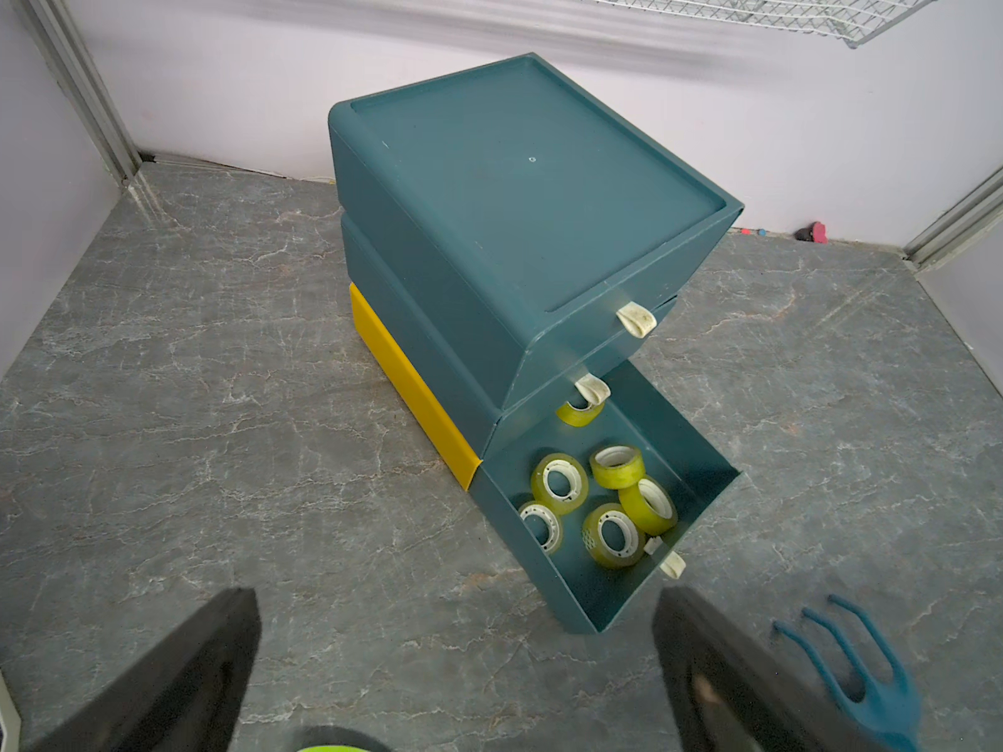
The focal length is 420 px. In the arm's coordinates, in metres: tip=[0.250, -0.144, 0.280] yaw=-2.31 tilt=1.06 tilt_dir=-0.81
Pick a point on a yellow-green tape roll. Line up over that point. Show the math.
Yellow-green tape roll: at (612, 557)
Spot straight below the gripper: (401, 650)
Gap right in the picture ~ 0.170 m
Gap up in the picture ~ 0.062 m
Picture right, in the arm's axes = (cos(yaw), sin(yaw)) = (cos(-2.31), sin(-2.31)) = (-0.674, -0.739)
Picture up, in the arm's axes = (-sin(yaw), cos(yaw)) = (0.739, -0.674)
Move = gap right * picture right + gap up * picture up = 0.170 * (-0.674, -0.739) + 0.062 * (0.739, -0.674) = (-0.069, -0.167) m
Goal = tip + move = (0.250, -0.144) + (-0.069, -0.167) = (0.181, -0.311) m
Distance to move = sqrt((-0.069)**2 + (-0.167)**2) = 0.181 m
Lined up to begin with (within 0.02 m)? 0.181 >= 0.02, so no
